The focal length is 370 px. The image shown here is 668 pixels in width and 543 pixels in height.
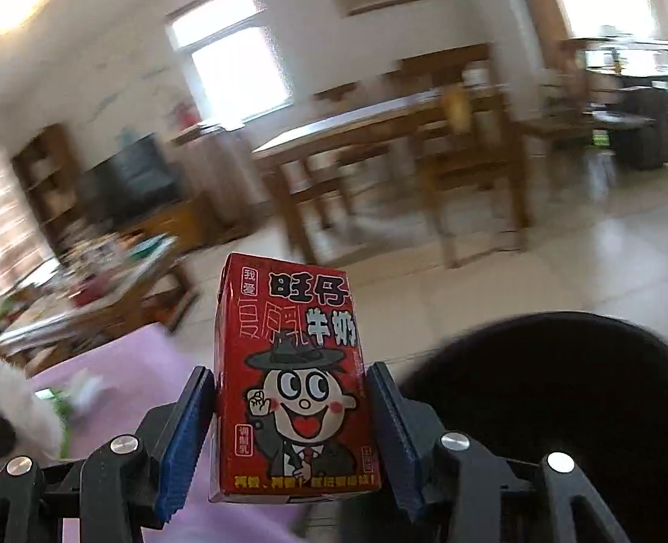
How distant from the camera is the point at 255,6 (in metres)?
2.718

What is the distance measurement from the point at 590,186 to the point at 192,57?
11.527 ft

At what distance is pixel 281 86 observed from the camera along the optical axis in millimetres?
3093

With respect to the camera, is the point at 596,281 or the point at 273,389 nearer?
the point at 273,389

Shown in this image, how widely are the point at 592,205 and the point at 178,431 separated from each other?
2.376m

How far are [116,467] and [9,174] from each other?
16.487 feet

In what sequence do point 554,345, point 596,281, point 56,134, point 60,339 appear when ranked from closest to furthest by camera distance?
point 554,345 < point 596,281 < point 60,339 < point 56,134

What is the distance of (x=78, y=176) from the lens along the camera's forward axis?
340.1 centimetres

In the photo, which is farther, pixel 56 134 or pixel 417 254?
pixel 56 134

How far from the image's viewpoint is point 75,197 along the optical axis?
338.4cm

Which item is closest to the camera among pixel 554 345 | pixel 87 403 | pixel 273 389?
pixel 273 389

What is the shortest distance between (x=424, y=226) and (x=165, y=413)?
2.248 meters

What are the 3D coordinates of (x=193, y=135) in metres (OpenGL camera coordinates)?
(-1.183, 1.188, -2.895)

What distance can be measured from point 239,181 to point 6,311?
8.441 feet

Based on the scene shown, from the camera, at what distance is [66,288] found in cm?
208.2

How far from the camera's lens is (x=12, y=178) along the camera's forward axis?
3.129 m

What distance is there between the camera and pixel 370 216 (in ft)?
8.687

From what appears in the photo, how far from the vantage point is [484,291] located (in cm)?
149.7

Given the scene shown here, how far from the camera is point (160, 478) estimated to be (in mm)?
66

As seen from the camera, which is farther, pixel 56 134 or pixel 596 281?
pixel 56 134

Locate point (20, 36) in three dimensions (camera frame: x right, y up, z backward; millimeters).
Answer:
(-2696, 2178, -1872)

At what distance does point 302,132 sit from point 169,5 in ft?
7.668

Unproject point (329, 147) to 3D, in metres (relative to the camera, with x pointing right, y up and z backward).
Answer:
(-0.014, 0.629, -1.820)
